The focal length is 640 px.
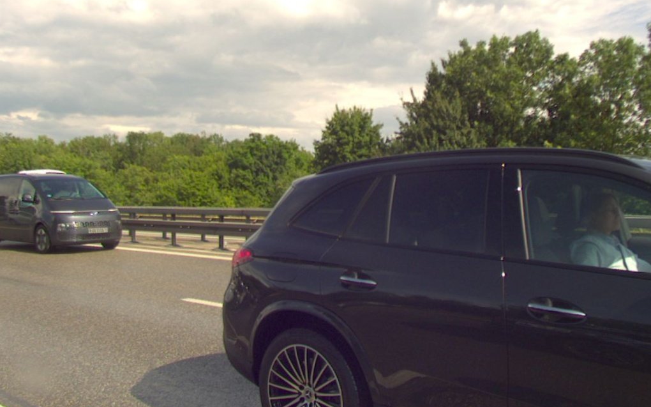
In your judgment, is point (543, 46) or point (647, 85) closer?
point (647, 85)

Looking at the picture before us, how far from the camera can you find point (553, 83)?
40638 mm

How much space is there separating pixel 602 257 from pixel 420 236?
1.32 m

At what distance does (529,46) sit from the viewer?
3952cm

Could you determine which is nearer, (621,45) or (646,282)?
(646,282)

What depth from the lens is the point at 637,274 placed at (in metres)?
3.49

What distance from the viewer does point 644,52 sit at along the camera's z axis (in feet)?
108

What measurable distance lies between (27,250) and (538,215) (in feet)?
47.1

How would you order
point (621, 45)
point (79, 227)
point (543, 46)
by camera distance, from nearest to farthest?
point (79, 227), point (621, 45), point (543, 46)

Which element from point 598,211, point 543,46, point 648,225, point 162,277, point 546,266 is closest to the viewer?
point 648,225

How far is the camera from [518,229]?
12.4 ft

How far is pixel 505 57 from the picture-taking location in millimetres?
42086

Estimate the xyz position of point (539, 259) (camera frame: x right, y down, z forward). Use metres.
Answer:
(1.23, 0.31, 3.70)

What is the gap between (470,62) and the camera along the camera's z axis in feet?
131

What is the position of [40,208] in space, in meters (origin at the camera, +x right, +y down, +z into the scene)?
(-6.96, 0.12, 15.34)

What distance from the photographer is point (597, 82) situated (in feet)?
113

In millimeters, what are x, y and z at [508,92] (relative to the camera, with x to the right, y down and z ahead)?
(11100, -6592, 38876)

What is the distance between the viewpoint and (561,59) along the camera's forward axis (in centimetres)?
3922

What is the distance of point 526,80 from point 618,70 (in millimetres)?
6491

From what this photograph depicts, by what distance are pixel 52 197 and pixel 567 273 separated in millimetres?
16213

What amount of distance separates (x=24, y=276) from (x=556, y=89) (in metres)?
33.7

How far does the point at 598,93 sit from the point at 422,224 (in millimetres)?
39649

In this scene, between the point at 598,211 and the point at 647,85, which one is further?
the point at 647,85
